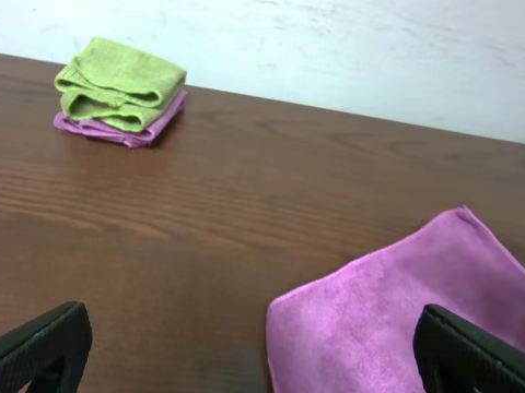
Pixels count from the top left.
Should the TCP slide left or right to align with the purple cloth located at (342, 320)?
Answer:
right
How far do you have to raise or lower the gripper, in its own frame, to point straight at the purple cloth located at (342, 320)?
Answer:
13.9 centimetres down
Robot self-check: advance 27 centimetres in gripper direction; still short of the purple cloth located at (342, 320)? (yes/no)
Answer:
no
